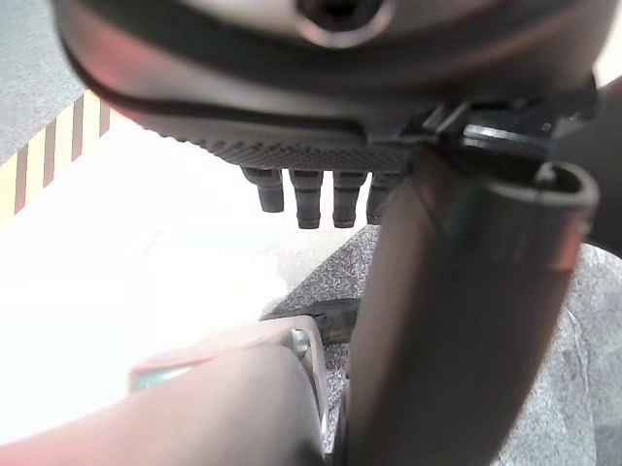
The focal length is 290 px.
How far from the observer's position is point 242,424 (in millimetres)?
103

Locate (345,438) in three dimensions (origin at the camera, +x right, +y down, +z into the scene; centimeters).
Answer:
(0.6, 5.7, 8.7)

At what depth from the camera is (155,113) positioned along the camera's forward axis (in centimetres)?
6.4

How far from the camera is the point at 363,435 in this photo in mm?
77

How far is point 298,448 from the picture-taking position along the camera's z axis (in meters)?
0.104

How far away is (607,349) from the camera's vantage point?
53.9 cm

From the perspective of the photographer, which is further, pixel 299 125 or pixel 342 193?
pixel 342 193

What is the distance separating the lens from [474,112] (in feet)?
0.185

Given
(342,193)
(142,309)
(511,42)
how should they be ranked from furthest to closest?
(142,309) > (342,193) > (511,42)

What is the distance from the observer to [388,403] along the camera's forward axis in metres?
0.070

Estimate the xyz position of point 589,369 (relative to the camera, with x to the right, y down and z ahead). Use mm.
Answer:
(475, 226, 529)

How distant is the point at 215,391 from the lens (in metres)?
0.115

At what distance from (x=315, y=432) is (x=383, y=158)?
10.3cm

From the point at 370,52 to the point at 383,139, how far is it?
0.068 ft

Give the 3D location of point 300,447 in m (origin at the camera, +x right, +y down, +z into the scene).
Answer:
(-0.009, 0.072, 0.104)

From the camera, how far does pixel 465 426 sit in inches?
2.40

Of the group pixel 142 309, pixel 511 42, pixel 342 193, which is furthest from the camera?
pixel 142 309

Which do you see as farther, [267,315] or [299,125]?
[267,315]

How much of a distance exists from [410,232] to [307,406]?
0.324 ft

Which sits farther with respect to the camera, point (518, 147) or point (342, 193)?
point (342, 193)

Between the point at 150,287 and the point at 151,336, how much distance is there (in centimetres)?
8.1

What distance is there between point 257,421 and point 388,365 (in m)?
0.066

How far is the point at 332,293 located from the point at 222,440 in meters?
0.425
